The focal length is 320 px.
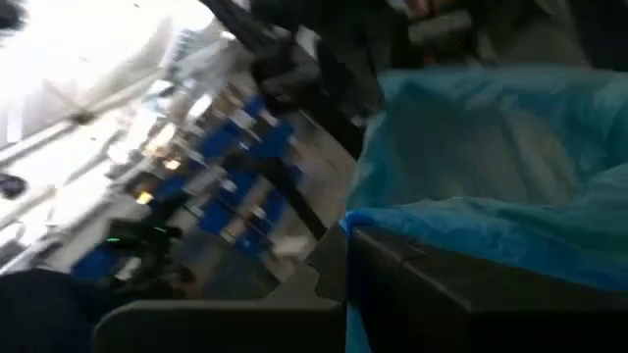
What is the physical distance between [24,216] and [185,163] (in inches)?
64.39

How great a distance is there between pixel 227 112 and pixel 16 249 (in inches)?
104.51

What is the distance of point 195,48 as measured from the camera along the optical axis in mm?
4367

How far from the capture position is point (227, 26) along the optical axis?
0.53 metres

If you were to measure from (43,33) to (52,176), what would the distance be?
145.2 centimetres

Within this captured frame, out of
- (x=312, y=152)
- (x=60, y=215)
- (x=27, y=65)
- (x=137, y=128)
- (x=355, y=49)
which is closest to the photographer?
(x=355, y=49)

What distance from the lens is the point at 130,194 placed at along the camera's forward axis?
3.61m

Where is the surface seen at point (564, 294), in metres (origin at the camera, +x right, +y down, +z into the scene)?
(0.038, 0.018, 0.048)

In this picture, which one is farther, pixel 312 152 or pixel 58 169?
pixel 312 152

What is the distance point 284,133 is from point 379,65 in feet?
14.70

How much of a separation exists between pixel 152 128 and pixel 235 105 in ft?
3.62

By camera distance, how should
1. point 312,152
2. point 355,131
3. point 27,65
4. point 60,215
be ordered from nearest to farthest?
point 355,131
point 27,65
point 60,215
point 312,152

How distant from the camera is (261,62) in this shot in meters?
0.26

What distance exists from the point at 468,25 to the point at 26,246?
13.745 ft

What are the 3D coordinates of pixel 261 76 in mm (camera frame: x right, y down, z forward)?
(-45, -86, 267)

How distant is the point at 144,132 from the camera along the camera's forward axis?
384.9 centimetres

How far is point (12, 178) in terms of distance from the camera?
3241mm

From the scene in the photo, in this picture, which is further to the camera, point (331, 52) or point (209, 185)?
point (209, 185)

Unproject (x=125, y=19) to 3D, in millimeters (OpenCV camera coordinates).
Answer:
(-2017, -1698, 3340)

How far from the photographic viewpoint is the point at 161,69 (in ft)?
13.55

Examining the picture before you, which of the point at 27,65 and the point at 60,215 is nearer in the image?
the point at 27,65

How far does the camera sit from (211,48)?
14.655ft

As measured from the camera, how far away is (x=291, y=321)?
40mm
